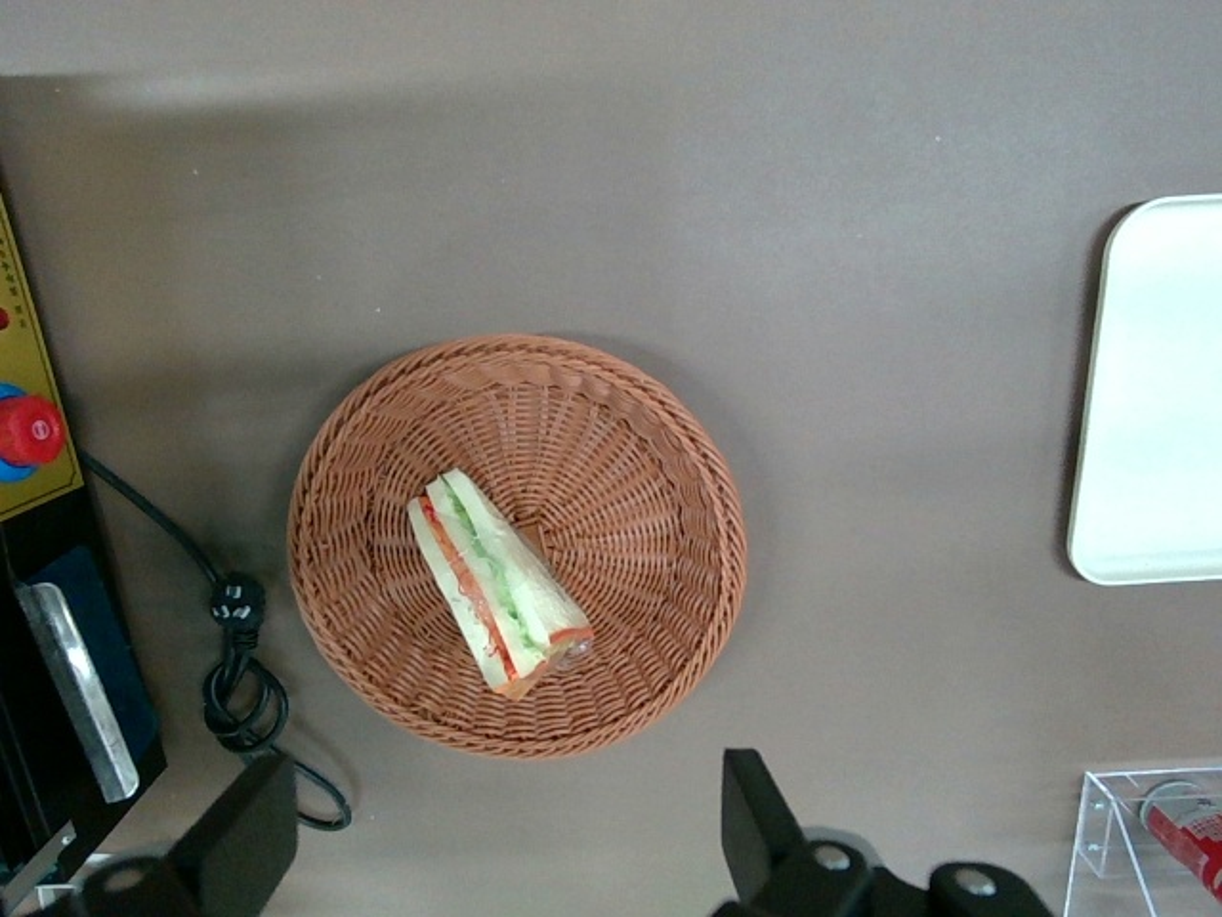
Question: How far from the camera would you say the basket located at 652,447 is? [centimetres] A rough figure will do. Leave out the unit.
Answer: 50

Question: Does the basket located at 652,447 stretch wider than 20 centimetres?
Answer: yes

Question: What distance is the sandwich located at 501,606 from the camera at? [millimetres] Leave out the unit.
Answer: 431

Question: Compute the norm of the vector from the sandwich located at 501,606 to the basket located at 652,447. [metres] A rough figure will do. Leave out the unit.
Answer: 0.15

